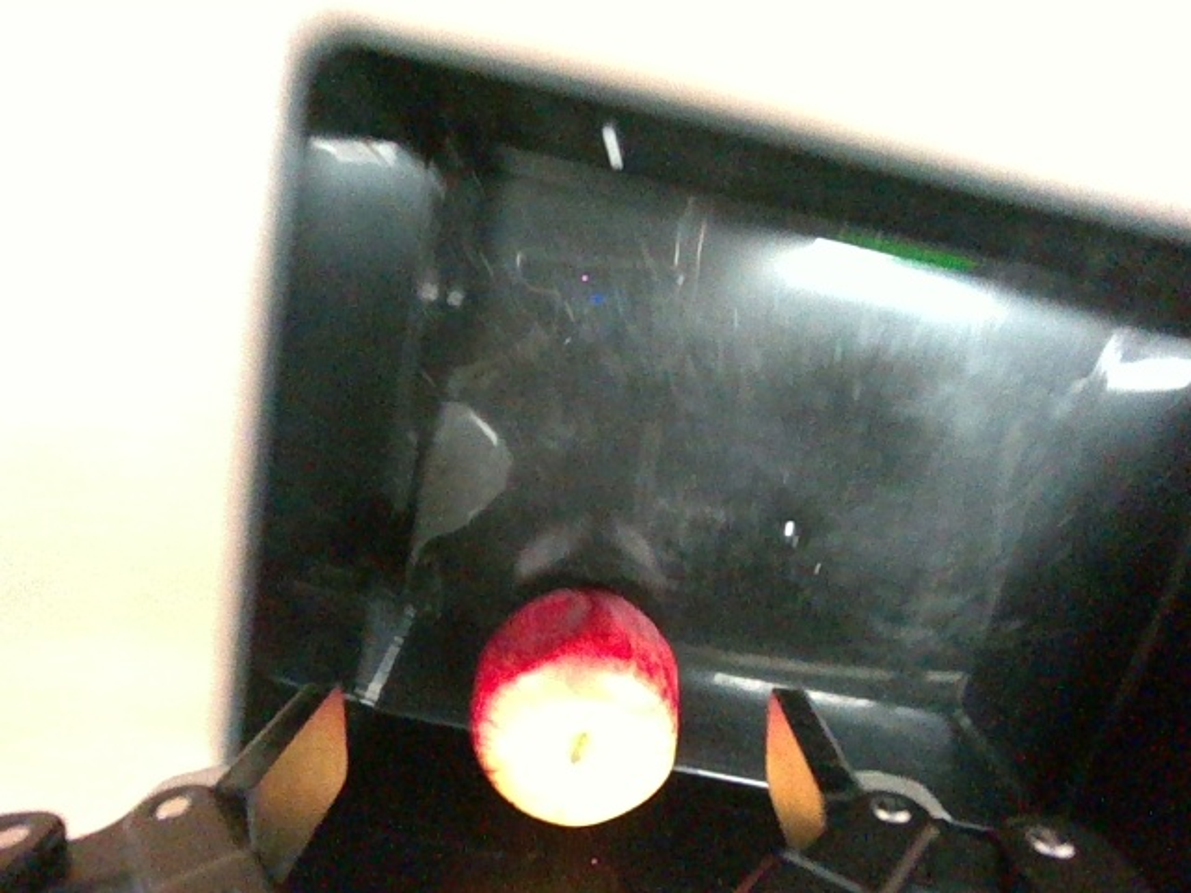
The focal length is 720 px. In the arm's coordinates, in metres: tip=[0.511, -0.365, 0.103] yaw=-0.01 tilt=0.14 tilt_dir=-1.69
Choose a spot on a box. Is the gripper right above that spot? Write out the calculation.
Box: at (352, 279)
Going straight down, the gripper lands at: (578, 552)
Offset right in the image ≈ -0.055 m
Offset up in the image ≈ 0.101 m
Image right, in the arm's axes = (cos(yaw), sin(yaw)) = (cos(-0.01), sin(-0.01)) = (1.000, -0.010)
Image up, in the arm's axes = (-sin(yaw), cos(yaw)) = (0.010, 1.000)
Move = offset right × image right + offset up × image up = -0.055 × (1.000, -0.010) + 0.101 × (0.010, 1.000) = (-0.054, 0.102) m
Target = tip + move = (0.511, -0.365) + (-0.054, 0.102) = (0.457, -0.263) m
Distance to move = √((-0.054)² + 0.102²) = 0.115 m
Lined up (within 0.02 m)? 0.115 ≥ 0.02, so no
